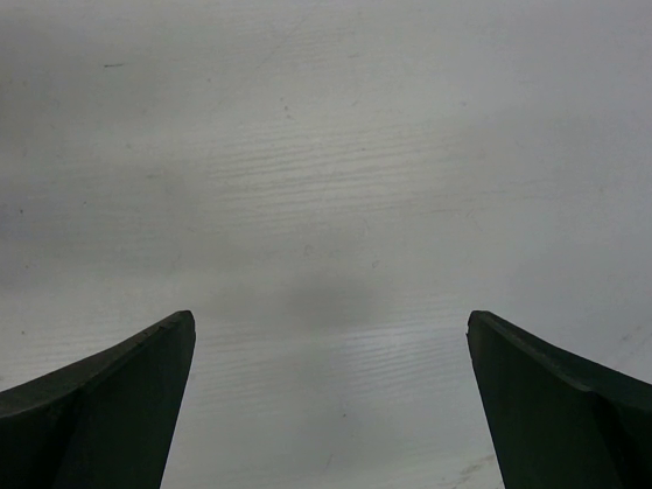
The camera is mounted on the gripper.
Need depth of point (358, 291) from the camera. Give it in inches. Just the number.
9.9
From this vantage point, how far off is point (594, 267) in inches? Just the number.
10.1
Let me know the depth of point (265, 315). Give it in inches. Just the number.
9.8
